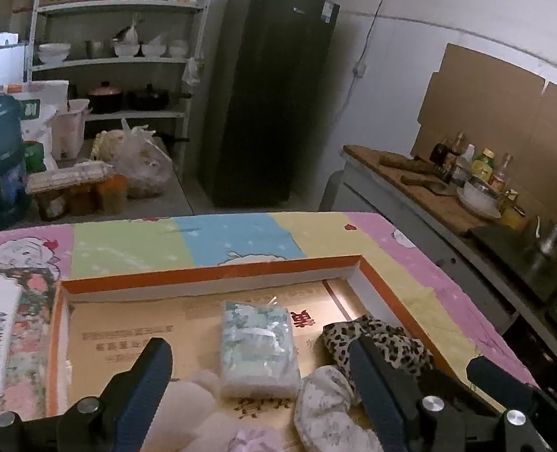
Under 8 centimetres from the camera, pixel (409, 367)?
No
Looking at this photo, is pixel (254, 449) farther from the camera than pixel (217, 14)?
No
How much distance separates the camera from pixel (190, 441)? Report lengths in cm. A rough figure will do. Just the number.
13
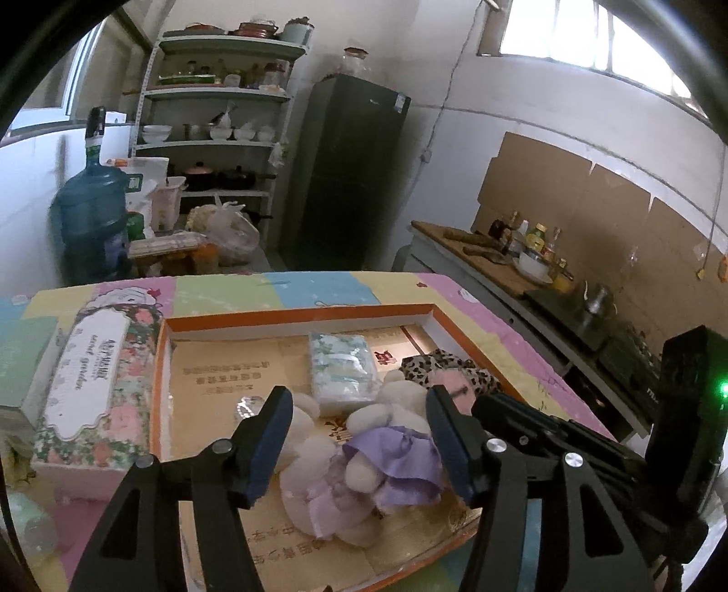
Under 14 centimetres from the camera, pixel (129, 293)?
No
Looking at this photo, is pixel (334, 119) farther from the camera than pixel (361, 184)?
No
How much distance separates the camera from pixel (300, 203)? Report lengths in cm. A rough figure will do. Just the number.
170
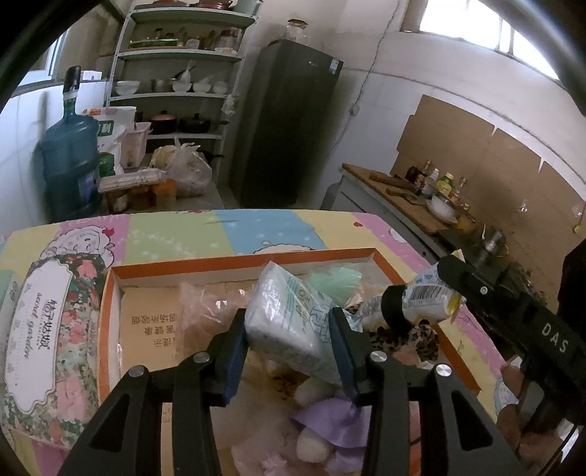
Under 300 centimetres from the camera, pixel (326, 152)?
Yes
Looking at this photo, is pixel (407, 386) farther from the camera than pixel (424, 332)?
No
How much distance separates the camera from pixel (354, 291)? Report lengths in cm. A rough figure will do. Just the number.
19
